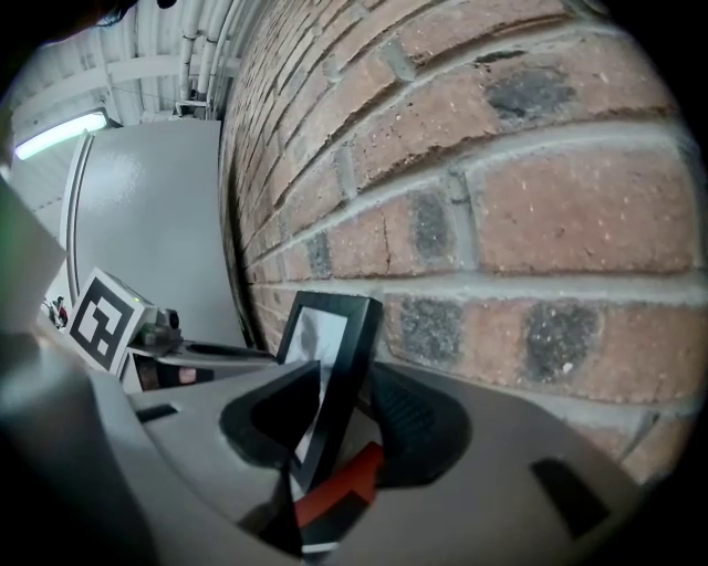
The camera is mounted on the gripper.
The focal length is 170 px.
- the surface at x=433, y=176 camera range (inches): 2.7
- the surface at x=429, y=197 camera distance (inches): 2.8
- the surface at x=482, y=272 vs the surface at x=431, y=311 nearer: surface at x=482, y=272
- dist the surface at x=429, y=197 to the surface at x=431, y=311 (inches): 2.3
